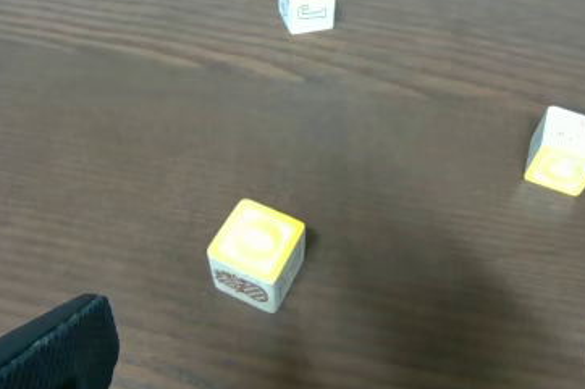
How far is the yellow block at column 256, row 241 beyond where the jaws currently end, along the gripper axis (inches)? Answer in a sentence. Only counting the approach direction, the yellow block at column 256, row 241 is forward of the fingertip plane by 3.8 in.
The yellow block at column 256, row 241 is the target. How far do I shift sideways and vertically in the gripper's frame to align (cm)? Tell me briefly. It's 3.7 cm left and 5.5 cm down.
